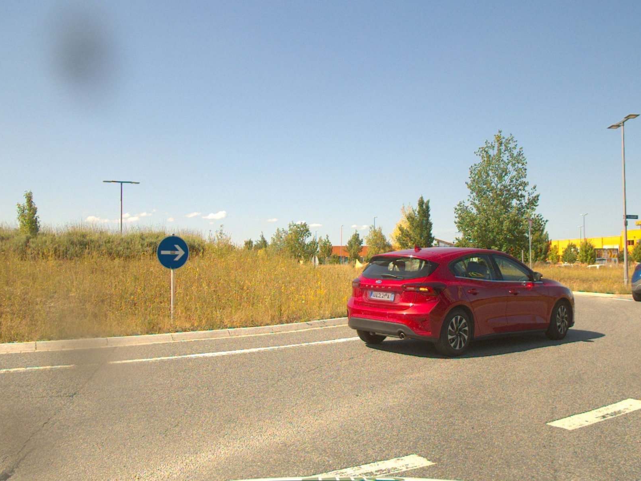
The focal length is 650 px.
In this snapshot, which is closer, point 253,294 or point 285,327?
point 285,327

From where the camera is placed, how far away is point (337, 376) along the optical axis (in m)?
7.51

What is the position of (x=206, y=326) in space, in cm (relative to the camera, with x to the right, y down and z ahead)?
(-199, 144, 1128)

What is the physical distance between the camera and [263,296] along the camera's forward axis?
47.1ft

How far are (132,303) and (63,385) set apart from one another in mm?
6245

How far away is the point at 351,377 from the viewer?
287 inches

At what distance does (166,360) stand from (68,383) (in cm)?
153

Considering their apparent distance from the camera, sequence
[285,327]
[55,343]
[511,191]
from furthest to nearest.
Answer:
1. [511,191]
2. [285,327]
3. [55,343]

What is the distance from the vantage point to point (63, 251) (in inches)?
647

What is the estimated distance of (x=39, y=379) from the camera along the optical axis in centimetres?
738

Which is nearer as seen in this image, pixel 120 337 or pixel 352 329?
pixel 352 329

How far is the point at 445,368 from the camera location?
7.90m

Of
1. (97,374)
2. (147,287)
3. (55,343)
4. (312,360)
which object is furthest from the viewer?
(147,287)

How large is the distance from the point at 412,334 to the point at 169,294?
6869 mm

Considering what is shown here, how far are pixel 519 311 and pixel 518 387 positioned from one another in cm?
315

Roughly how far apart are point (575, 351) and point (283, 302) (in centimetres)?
586

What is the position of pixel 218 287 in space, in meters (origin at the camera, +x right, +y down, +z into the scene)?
(-2.29, 1.01, 14.57)

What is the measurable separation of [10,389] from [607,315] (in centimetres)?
1240

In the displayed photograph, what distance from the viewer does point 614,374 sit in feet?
24.6

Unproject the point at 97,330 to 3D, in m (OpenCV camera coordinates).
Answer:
(-3.62, 1.39, 10.54)

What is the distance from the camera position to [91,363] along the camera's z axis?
27.8 feet

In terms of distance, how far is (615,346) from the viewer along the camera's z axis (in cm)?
968

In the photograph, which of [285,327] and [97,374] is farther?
[285,327]
